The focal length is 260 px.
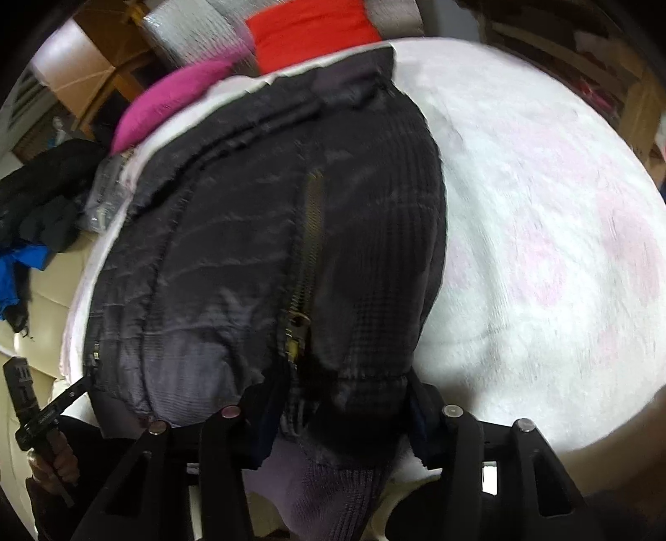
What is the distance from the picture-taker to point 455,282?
0.449 feet

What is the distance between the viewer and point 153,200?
32.2 centimetres

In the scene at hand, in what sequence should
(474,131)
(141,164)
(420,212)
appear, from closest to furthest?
(420,212) < (474,131) < (141,164)

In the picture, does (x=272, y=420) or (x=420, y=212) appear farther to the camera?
(x=420, y=212)

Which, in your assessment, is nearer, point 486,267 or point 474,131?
point 486,267

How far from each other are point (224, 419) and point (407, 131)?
0.213 metres

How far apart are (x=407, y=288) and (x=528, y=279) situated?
8.2 cm

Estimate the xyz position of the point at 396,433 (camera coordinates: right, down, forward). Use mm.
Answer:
(26, 66, 88)

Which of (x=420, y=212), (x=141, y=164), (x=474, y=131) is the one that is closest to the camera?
(x=420, y=212)

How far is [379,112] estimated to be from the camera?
20.7cm

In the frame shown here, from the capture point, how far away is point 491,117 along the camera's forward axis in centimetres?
19.0

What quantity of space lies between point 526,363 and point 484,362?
0.025m

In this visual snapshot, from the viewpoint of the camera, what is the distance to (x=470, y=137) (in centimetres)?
18.3

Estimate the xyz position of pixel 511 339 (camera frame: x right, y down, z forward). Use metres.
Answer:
(0.095, 0.034, 0.110)

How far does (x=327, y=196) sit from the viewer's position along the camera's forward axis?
171mm

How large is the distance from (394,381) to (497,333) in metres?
0.069

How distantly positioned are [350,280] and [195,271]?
0.135 m

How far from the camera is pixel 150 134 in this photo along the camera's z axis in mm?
583

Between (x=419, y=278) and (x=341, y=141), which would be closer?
(x=419, y=278)

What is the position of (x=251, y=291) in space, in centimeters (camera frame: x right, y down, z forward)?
(-5.0, 1.3, 15.3)

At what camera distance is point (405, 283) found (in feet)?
0.360

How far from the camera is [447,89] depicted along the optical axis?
0.239 metres

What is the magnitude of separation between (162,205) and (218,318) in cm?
26.7
